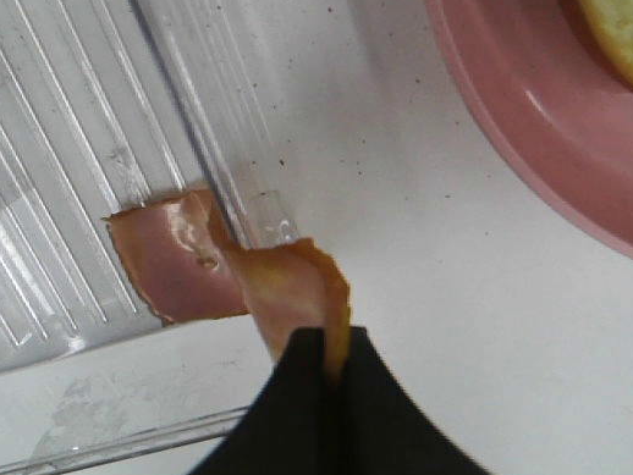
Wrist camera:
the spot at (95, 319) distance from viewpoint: 20.5 cm
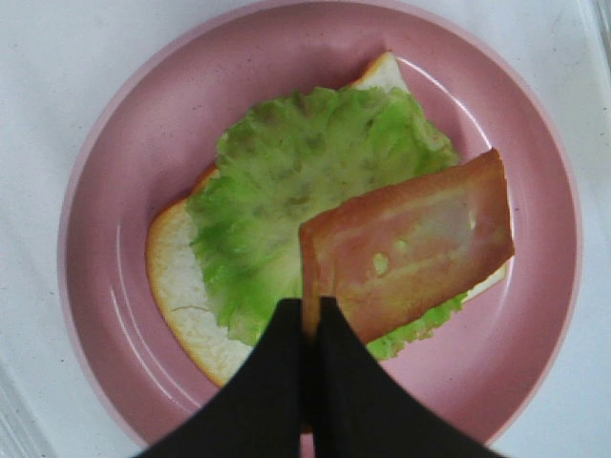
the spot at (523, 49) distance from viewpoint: 22.1 cm
